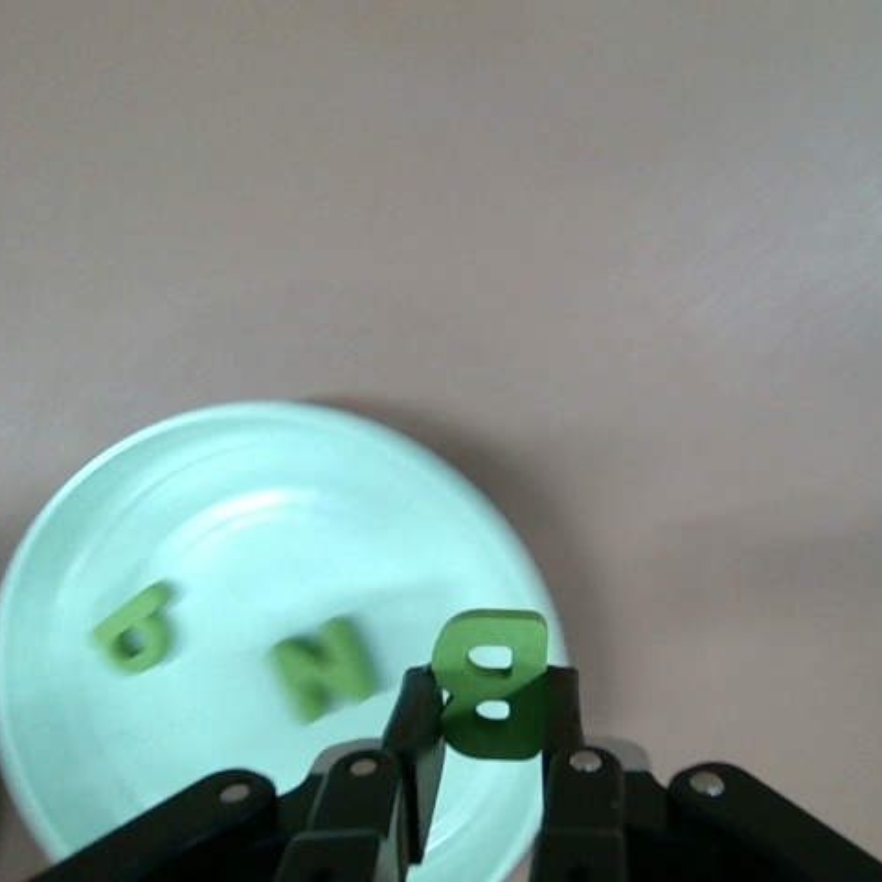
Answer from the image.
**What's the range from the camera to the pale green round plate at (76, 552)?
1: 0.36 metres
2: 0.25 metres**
2

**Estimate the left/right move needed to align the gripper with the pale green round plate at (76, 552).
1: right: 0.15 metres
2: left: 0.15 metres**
2

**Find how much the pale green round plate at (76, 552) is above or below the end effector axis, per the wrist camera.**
up: 0.01 metres

